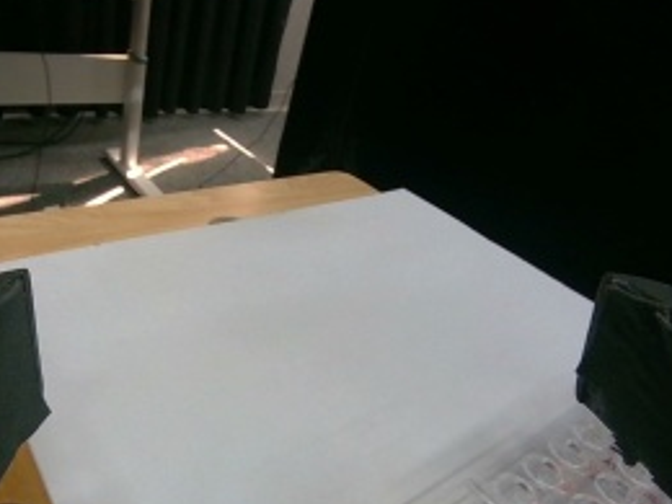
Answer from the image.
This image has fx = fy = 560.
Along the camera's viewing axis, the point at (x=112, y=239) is 0.481 meters out.
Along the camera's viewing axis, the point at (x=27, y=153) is 1.807 meters out.
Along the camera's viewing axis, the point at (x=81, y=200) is 1.648 meters out.
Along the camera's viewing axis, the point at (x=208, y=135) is 2.344 meters out.
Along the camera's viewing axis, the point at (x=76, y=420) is 0.289 meters out.
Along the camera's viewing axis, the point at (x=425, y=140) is 1.443 meters out.
